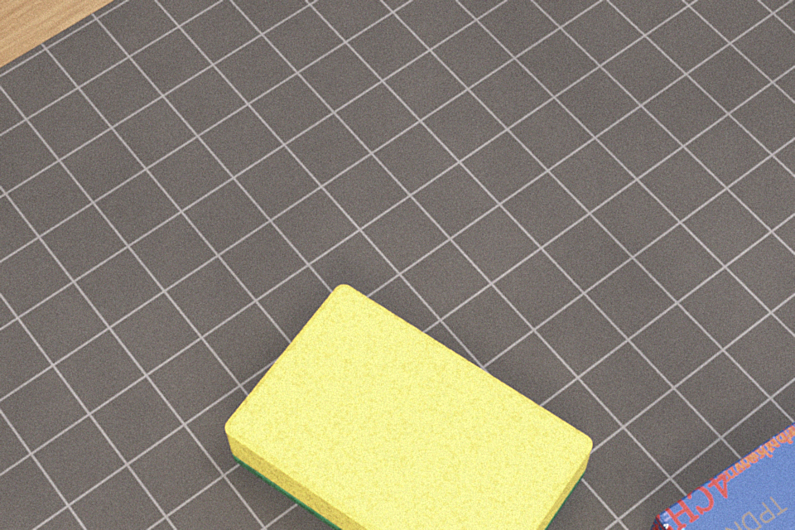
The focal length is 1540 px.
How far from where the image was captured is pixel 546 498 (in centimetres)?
49.7

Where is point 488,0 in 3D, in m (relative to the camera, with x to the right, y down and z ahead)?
(0.037, -0.108, 0.627)

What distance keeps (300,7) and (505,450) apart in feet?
0.718

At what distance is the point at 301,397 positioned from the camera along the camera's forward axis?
514 mm

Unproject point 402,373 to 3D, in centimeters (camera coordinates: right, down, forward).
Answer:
(0.2, 3.6, 51.8)

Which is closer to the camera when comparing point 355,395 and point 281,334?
point 355,395

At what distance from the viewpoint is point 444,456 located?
1.652ft

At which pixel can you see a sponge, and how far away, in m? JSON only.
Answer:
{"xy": [401, 431], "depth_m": 0.508}

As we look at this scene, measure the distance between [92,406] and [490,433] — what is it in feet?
0.471

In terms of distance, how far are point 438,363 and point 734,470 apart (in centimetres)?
10.3

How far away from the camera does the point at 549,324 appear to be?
1.832 ft

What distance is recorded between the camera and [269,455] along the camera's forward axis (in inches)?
19.87

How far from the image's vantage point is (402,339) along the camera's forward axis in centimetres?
52.4

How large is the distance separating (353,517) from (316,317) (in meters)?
0.072

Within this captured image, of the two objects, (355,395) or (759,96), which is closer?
(355,395)

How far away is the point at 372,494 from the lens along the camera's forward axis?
0.498 meters

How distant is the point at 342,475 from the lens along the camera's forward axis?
0.501 metres

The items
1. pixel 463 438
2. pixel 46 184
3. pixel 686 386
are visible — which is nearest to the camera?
pixel 463 438
